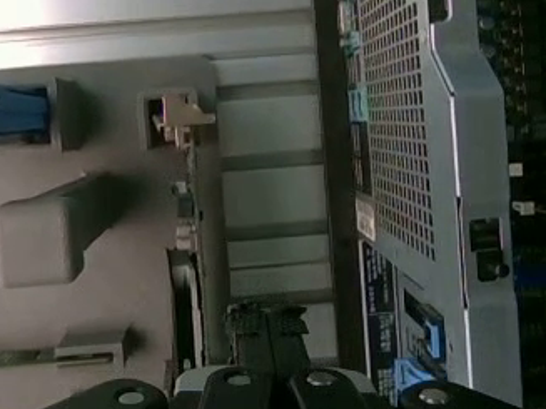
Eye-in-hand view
1. Could you work out the distance between the surface at 17,297 and the surface at 32,154?
roughly 8.1 cm
2. Could you work out the distance between the surface at 34,119 and the surface at 262,236?
roughly 14.4 cm
3. Could you work out the distance between the surface at 99,4 and the surface at 478,384?
roughly 26.9 cm
